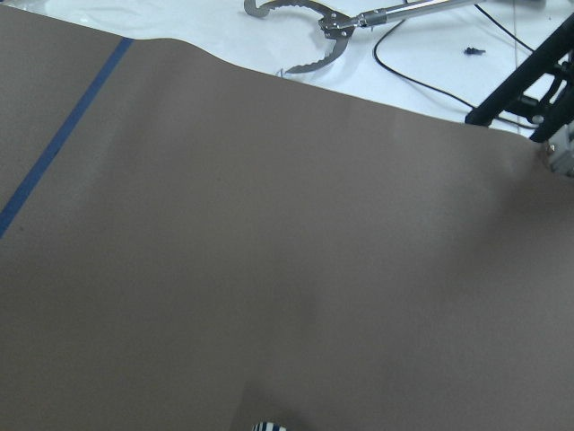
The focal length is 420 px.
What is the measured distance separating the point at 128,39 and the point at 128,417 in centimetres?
30.0

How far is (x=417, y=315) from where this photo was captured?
0.269m

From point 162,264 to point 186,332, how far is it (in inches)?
1.86

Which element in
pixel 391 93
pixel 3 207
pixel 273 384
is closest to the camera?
pixel 273 384

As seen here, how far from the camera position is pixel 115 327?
0.807ft

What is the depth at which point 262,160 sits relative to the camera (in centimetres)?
31.5

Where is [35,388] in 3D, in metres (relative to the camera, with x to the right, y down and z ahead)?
(-0.137, 0.093, 0.226)

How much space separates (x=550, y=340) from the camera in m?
0.270

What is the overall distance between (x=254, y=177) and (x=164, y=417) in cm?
16.5

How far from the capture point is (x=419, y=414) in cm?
24.0

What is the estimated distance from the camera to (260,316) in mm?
258

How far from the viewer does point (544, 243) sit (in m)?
0.305

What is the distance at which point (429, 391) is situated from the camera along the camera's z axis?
247 mm

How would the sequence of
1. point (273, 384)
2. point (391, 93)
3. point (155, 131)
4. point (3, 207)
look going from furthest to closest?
point (391, 93) → point (155, 131) → point (3, 207) → point (273, 384)

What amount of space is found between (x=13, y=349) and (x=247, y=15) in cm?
46.1

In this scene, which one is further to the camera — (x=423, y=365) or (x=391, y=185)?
(x=391, y=185)

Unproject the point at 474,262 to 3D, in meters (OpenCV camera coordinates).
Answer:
(0.131, 0.031, 0.292)

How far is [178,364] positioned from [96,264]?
83mm

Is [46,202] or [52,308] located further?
[46,202]

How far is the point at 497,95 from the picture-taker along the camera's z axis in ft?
1.470

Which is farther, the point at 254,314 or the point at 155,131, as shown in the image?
the point at 155,131

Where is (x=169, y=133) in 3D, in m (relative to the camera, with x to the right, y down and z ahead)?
(-0.090, -0.064, 0.318)

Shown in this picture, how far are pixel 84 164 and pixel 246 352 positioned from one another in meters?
0.175
